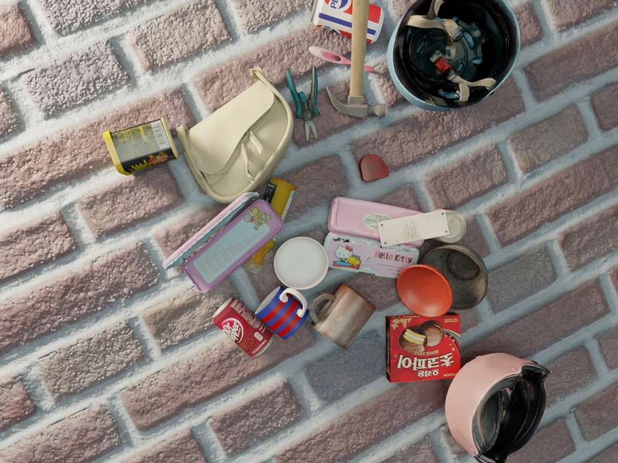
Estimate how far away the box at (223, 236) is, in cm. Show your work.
Edge pixels: (187, 275), (270, 204)
Real size: about 20.0 cm
Apparent size = sqrt((270 - 187)^2 + (275 - 204)^2) = 109 px
Focal length: about 600 px
Depth = focal length * real size / apparent size = 600 * 20.0 / 109 = 110.1 cm
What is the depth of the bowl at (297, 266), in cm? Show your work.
Edge pixels: (273, 263), (328, 263)
Real size: about 10.9 cm
Apparent size = 328 - 273 = 55 px
Depth = focal length * real size / apparent size = 600 * 10.9 / 55 = 118.9 cm
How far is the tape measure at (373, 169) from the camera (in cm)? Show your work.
Edge pixels: (358, 169), (388, 169)
Real size: about 6.1 cm
Apparent size = 388 - 358 = 30 px
Depth = focal length * real size / apparent size = 600 * 6.1 / 30 = 122.0 cm
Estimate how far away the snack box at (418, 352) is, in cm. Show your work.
Edge pixels: (386, 347), (460, 347)
Real size: about 15.6 cm
Apparent size = 460 - 386 = 74 px
Depth = focal length * real size / apparent size = 600 * 15.6 / 74 = 126.5 cm
